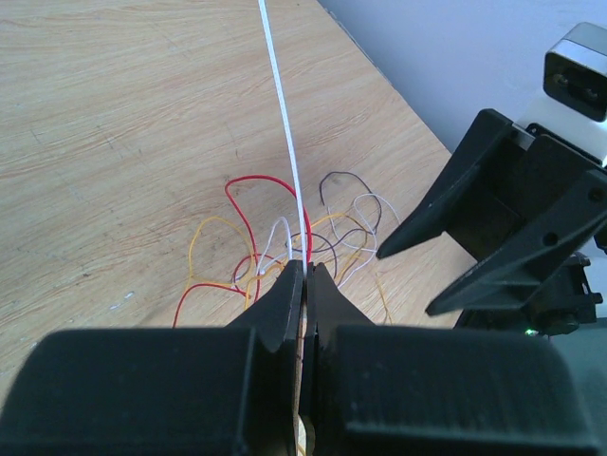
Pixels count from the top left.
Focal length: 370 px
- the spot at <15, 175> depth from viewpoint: 345 millimeters.
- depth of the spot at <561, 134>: 232 millimeters.
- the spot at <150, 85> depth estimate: 461 millimeters.
